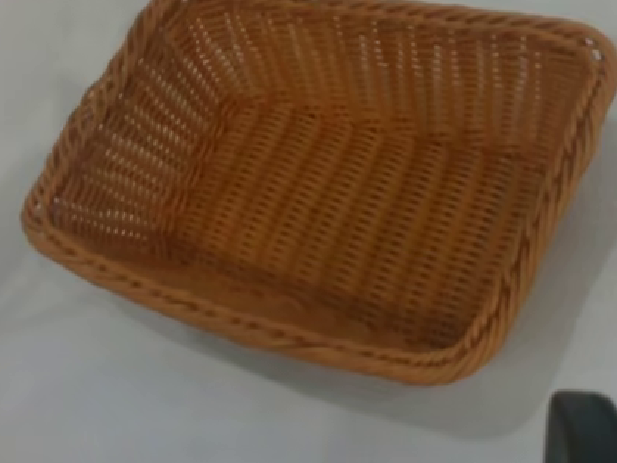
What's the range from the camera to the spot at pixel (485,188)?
Estimated at 0.509 metres.
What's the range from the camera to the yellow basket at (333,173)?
Estimated at 0.553 metres.
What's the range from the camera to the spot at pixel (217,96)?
Estimated at 0.602 metres.
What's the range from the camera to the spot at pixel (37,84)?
Estimated at 0.714 metres.
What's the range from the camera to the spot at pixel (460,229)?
Estimated at 0.502 metres.
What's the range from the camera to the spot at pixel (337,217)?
Estimated at 0.536 metres.
